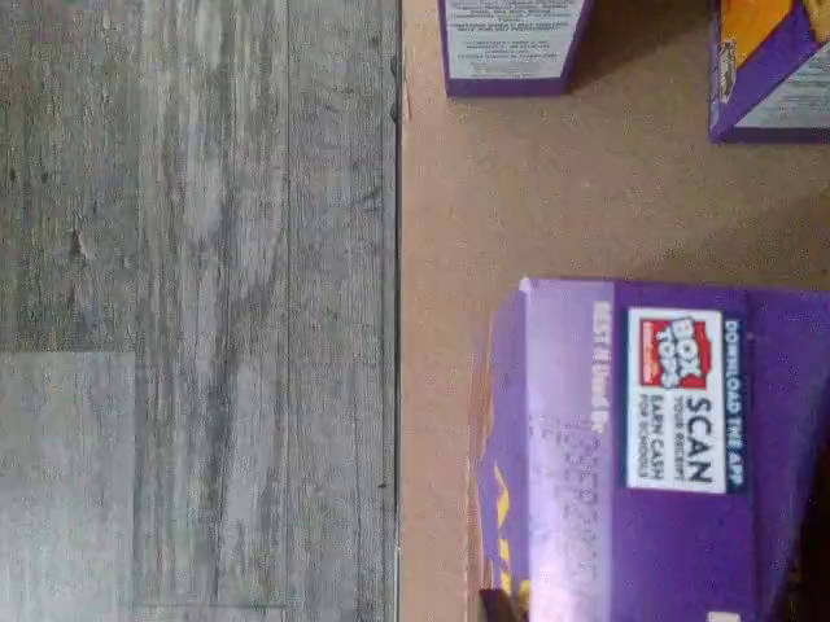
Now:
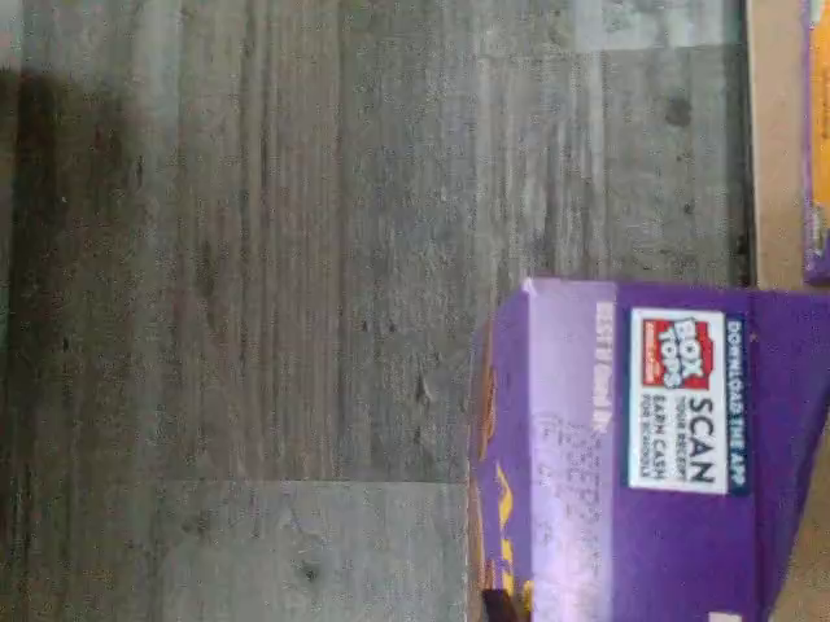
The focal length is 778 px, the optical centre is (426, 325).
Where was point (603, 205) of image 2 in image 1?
[284, 37]
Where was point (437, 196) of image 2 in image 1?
[99, 24]
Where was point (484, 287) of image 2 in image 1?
[150, 128]
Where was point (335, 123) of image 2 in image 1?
out of view
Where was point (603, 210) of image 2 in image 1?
[284, 43]
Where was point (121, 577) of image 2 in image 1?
out of view
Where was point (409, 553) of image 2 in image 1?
[59, 431]
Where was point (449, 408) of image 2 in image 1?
[108, 267]
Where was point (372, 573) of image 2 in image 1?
[18, 454]
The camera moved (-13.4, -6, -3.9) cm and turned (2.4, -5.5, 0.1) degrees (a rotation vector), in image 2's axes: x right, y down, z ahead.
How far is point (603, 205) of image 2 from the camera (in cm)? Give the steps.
Match in image 1: (284, 37)
Lens distortion: small
Without the rotation = (284, 37) rotated by (-2.4, 5.5, -0.1) degrees = (361, 77)
Shift in x = 361 - 603 = -242 px
Pixels from centre = 361 - 426 = -65 px
Depth = (focal length * move right - pixels from centre * move ahead) / shift = (778 * (-13.4) - (-65) * (-3.9)) / (-242) = (-10425.2 - 253.5) / (-242) = -10678.7 / (-242) = 44.1 cm
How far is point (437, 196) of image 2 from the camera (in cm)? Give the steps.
Match in image 1: (99, 24)
Lens distortion: small
Without the rotation = (99, 24) rotated by (-2.4, 5.5, -0.1) degrees = (187, 71)
Shift in x = 187 - 437 = -250 px
Pixels from centre = 187 - 426 = -239 px
Depth = (focal length * move right - pixels from centre * move ahead) / shift = (778 * (-13.4) - (-239) * (-3.9)) / (-250) = (-10425.2 - 932.1) / (-250) = -11357.3 / (-250) = 45.4 cm
